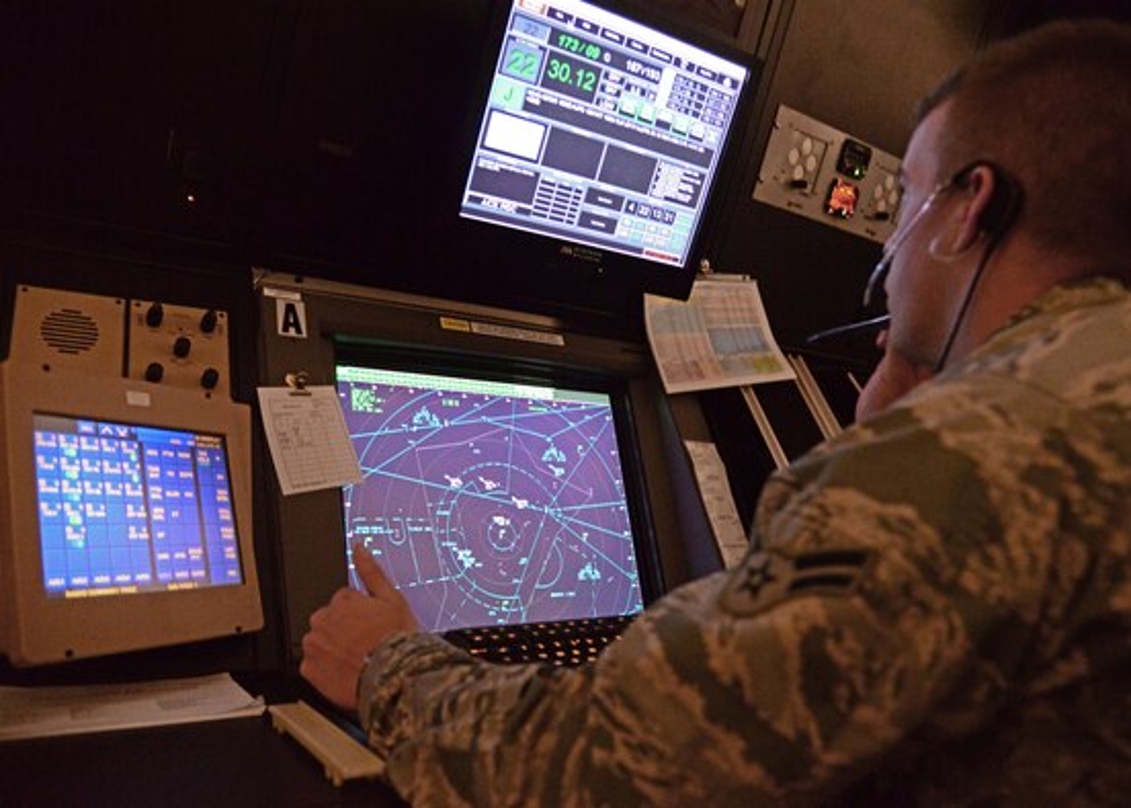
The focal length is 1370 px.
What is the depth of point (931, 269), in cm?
177.6
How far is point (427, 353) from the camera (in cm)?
230.2
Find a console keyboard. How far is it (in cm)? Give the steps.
Position in the image: (541, 640)
Edge pixels: (447, 640), (623, 630)
Apparent size = √((623 − 447)² + (640 − 630)²) = 176 px
True size ≈ 26.4 cm
Depth = focal length × true size ÷ apparent size = 1370 × 26.4 ÷ 176 = 205.5 cm
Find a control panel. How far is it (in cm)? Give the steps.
Position in the image: (828, 177)
Edge pixels: (769, 144), (898, 214)
Apparent size = √((898 − 769)² + (214 − 144)²) = 147 px
True size ≈ 32.7 cm
Depth = focal length × true size ÷ apparent size = 1370 × 32.7 ÷ 147 = 304.8 cm
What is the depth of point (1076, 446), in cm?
136.5
